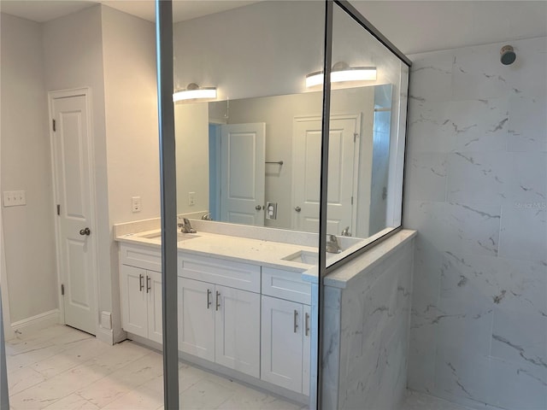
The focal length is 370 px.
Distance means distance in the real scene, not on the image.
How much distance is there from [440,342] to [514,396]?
0.47m

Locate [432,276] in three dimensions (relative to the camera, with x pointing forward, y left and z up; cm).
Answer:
(237, -101, -45)

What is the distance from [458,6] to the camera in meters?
2.16

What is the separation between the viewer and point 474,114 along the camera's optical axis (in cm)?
217

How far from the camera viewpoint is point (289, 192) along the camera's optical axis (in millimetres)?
2623

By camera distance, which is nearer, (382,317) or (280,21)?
(382,317)

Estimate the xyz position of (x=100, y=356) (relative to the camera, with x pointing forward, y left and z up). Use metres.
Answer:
(2.80, 1.30, -1.14)

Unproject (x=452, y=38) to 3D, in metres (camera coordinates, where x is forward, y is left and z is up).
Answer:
(2.21, -1.06, 0.99)

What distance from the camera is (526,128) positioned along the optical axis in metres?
2.04

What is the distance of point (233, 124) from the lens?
269 cm

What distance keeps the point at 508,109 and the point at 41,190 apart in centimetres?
349

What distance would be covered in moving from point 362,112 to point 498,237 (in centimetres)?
109

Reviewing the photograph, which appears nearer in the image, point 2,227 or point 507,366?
point 507,366

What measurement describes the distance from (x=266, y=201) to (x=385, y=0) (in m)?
1.52

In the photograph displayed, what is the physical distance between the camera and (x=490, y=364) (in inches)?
88.1

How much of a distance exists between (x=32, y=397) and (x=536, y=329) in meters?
3.03

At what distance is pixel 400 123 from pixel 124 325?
8.43 feet

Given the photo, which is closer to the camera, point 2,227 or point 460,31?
point 460,31

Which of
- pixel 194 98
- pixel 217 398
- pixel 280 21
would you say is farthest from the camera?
pixel 280 21

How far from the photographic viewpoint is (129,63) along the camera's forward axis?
2.95 metres

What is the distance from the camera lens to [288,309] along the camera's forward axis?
2.11 m

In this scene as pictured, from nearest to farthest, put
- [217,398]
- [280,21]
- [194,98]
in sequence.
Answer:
[194,98]
[217,398]
[280,21]

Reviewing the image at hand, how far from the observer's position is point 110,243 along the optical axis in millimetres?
2904
